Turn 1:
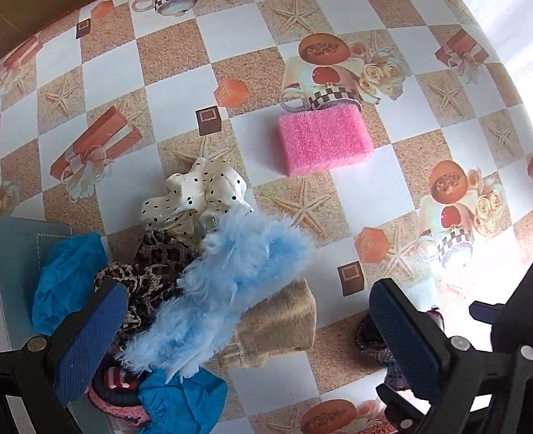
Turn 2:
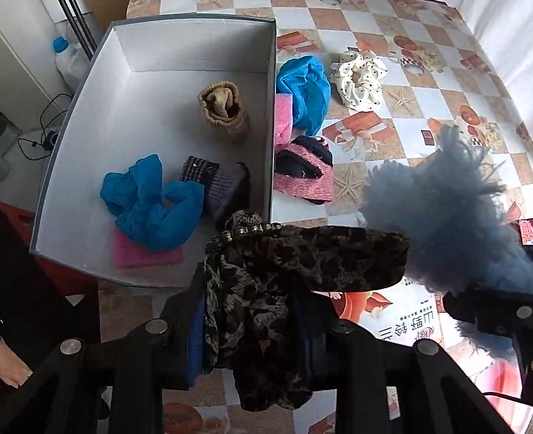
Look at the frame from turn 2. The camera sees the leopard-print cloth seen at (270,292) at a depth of 100 mm.
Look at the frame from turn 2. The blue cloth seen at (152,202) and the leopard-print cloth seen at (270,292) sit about 191 mm from each other.
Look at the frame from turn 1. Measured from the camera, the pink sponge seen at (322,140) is 214 mm away.
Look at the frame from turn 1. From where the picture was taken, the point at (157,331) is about 148 mm away.
